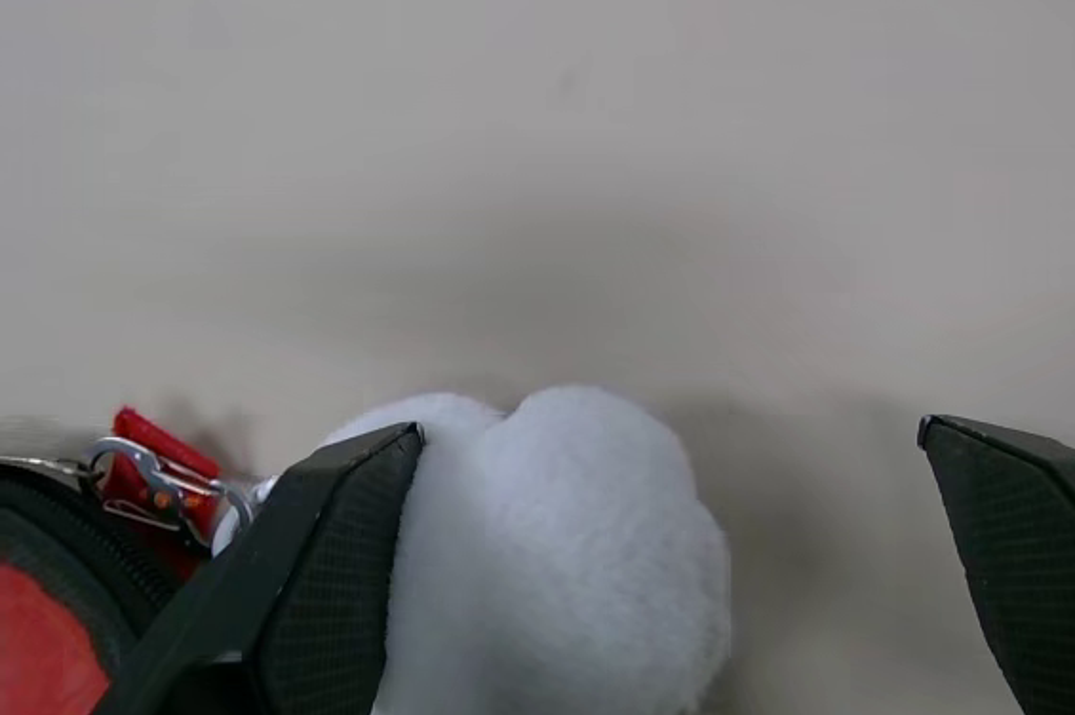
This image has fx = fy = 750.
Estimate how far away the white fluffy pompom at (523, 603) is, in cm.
9.6
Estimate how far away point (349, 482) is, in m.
0.08
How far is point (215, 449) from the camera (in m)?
0.14
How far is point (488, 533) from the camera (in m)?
0.09
